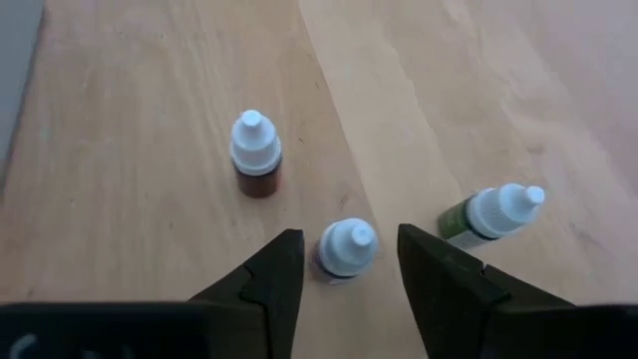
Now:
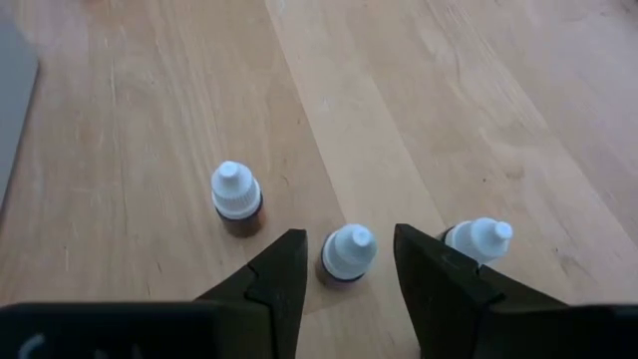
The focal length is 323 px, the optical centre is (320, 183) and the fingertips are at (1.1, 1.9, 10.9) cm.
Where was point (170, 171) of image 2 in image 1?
[183, 127]
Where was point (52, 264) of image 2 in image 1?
[58, 218]
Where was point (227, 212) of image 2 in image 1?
[246, 167]
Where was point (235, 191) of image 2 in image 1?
[257, 144]
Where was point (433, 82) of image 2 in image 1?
[454, 50]
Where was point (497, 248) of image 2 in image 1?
[526, 215]
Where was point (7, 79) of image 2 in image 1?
[9, 25]
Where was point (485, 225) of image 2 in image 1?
[514, 191]
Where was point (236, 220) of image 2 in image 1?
[254, 177]
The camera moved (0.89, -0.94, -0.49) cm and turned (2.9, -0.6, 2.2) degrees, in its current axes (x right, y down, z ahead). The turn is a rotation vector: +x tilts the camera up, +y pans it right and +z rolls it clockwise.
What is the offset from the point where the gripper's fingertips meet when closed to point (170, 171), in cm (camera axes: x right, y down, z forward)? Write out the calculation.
Match in image 1: (183, 127)
Lens distortion: small
Without the rotation = (183, 127) rotated by (-2.9, 0.6, -2.2) degrees = (186, 149)
Disparity in y = 149 − 171 = -22 px
Pixels from centre = 149 − 183 = -34 px
Depth = (focal length × move down − pixels from centre × move ahead) / disparity = (323 × (-0.94) − (-34) × (-0.49)) / (-22) = (-303.62 − 16.66) / (-22) = -320.28 / (-22) = 14.6 cm
Right of the camera = (x − centre x) × depth / focal length = (170 − 320) × 14.6 / 323 = -6.8 cm
Down from the camera = (y − centre y) × depth / focal length = (171 − 183) × 14.6 / 323 = -0.5 cm
Offset = (right, down, depth) − fingertips = (-6.8, -0.5, 14.6) − (1.1, 1.9, 10.9) = (-7.9, -2.4, 3.7) cm
Between the fingers? no
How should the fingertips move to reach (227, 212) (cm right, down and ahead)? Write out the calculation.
Match in image 1: (246, 167)
Lens distortion: small
Without the rotation = (246, 167) rotated by (-2.9, 0.6, -2.2) degrees = (249, 186)
Disparity in y = 186 − 212 = -26 px
Pixels from centre = 186 − 183 = 3 px
Depth = (focal length × move down − pixels from centre × move ahead) / disparity = (323 × (-0.94) − 3 × (-0.49)) / (-26) = (-303.62 − (-1.47)) / (-26) = -302.15 / (-26) = 11.6 cm
Right of the camera = (x − centre x) × depth / focal length = (227 − 320) × 11.6 / 323 = -3.3 cm
Down from the camera = (y − centre y) × depth / focal length = (212 − 183) × 11.6 / 323 = 1.0 cm
Offset = (right, down, depth) − fingertips = (-3.3, 1.0, 11.6) − (1.1, 1.9, 10.9) = (-4.4, -0.9, 0.7) cm
Between the fingers? maybe
